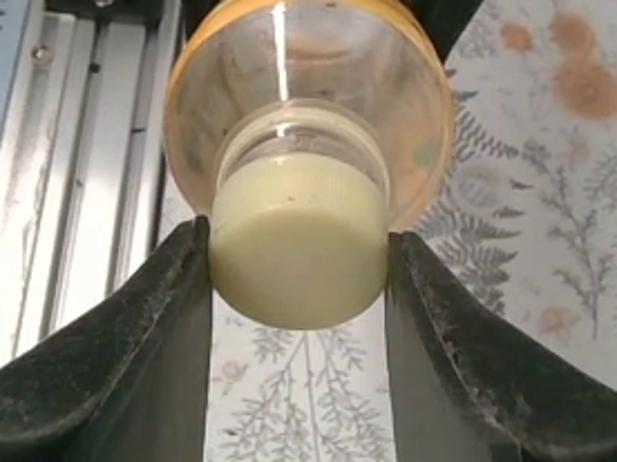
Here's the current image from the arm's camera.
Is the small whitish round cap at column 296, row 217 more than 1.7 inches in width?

No.

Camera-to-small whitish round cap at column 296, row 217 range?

~5.3 inches.

